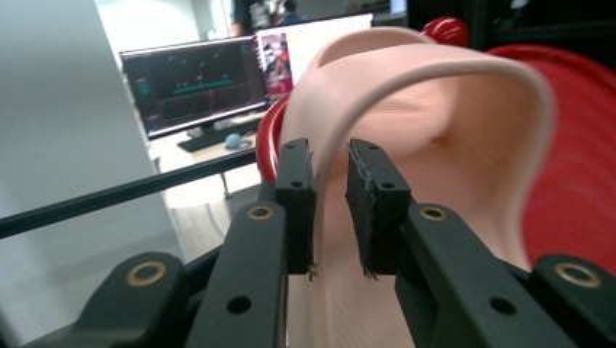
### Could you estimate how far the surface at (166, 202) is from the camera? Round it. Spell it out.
one hundred fifty-one centimetres

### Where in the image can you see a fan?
not in frame

